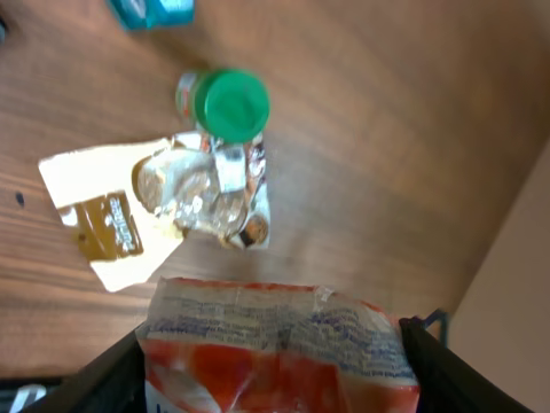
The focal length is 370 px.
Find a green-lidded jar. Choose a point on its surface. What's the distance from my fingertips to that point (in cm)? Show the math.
Where the fingertips would meet: at (276, 338), depth ≈ 9.5 cm
Green-lidded jar: at (222, 96), depth ≈ 32.2 cm
Forward = object depth − fingertip depth = 32.2 − 9.5 = 22.7 cm
Right of the fingertips ≈ -4.9 cm
Down from the fingertips ≈ -12.9 cm
Distance = √(forward² + right² + down²) = √(22.7² + (-4.9)² + (-12.9)²) = 26.6 cm
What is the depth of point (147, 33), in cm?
34.7
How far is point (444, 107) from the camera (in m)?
0.63
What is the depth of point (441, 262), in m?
0.80
